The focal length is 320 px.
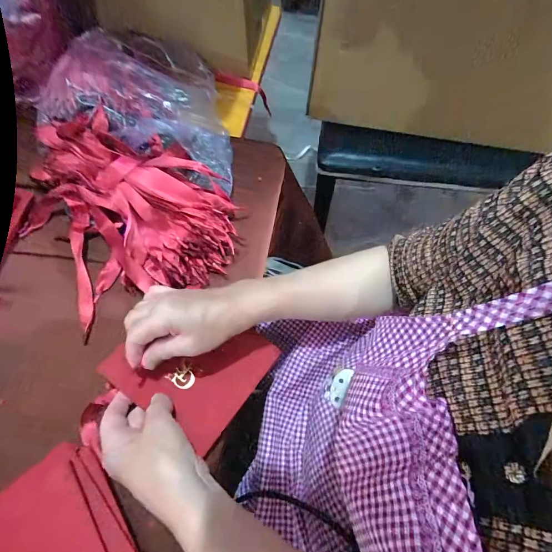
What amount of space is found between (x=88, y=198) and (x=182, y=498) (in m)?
0.377

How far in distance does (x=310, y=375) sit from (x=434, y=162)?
0.471 meters

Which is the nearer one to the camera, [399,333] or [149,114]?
[399,333]

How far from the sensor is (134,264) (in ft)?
1.284

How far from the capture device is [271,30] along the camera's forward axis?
1.169 meters

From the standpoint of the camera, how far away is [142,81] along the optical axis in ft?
1.665

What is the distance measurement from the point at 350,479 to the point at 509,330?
0.536 feet

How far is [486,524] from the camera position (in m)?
0.165

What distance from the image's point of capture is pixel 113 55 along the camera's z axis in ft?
1.705

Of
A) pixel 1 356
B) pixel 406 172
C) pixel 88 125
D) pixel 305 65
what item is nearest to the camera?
pixel 1 356

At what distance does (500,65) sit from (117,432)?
0.804 m

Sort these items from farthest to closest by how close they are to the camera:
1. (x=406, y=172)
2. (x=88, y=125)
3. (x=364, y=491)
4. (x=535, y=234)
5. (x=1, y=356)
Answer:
(x=406, y=172), (x=88, y=125), (x=1, y=356), (x=364, y=491), (x=535, y=234)

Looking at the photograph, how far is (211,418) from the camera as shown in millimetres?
338

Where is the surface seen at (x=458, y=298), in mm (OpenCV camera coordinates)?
(146, 18, 254)

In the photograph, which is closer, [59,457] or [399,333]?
[399,333]

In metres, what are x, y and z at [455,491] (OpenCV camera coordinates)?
(0.100, 0.120, 0.176)

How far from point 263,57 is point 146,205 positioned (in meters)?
1.208

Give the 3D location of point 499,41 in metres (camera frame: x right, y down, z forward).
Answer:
(0.367, -0.385, 0.522)

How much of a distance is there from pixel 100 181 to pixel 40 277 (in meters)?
0.149

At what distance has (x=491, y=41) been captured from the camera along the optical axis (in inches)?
20.56

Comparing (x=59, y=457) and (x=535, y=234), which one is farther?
(x=59, y=457)

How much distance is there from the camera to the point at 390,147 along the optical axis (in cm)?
60.4

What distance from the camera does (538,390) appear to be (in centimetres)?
16.2
